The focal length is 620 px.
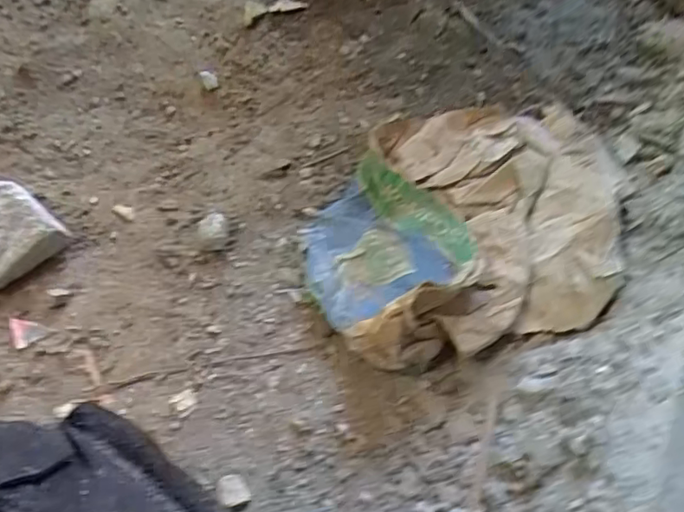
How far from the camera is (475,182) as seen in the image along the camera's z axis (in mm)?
661

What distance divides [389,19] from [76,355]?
57.7 centimetres

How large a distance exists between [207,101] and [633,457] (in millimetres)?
601

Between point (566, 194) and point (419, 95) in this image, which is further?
point (419, 95)

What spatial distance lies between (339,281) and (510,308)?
0.541 ft

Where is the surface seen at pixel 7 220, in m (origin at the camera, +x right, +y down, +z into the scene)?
(-0.340, -0.036, 0.629)

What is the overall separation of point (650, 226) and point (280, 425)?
1.459ft

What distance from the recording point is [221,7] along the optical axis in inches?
33.54

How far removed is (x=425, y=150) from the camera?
683 mm

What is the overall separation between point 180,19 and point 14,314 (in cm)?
45.2

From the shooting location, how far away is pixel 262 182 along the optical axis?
69.6 cm

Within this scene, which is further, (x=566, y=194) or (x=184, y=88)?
(x=184, y=88)

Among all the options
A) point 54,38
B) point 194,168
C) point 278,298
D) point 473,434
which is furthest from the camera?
point 54,38

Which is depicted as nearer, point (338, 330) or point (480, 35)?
point (338, 330)

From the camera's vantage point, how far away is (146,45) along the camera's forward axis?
0.814m

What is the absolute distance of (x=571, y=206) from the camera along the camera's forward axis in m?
0.643

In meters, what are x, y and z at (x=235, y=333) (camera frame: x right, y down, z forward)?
(-0.103, 0.076, 0.603)

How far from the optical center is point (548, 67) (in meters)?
0.816

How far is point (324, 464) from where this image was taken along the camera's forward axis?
0.529 metres

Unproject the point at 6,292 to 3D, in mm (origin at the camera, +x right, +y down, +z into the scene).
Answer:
(-335, 37, 618)

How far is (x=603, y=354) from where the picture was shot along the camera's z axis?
57.3 cm

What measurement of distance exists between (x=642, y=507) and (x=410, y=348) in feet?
0.716

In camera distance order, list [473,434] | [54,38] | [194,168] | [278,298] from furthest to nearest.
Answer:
1. [54,38]
2. [194,168]
3. [278,298]
4. [473,434]
